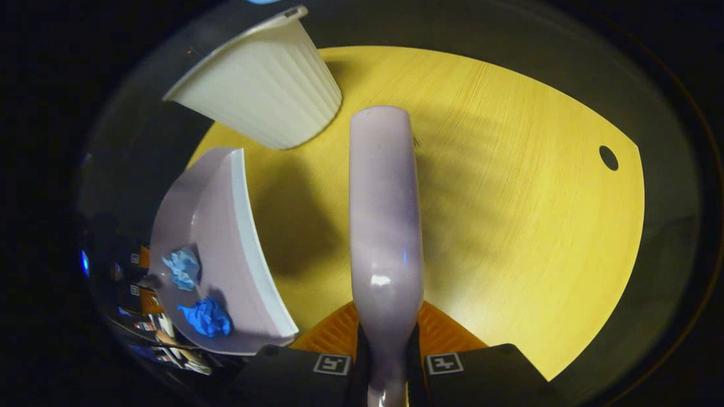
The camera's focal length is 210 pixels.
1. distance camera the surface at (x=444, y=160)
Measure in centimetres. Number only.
23.0
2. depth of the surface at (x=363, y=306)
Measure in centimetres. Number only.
9.6
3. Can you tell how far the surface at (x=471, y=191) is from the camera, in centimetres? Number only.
21.7
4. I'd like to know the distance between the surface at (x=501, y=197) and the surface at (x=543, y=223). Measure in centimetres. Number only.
7.1
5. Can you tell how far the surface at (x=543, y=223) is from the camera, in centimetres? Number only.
18.2
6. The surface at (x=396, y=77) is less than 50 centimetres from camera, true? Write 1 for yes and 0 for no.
1
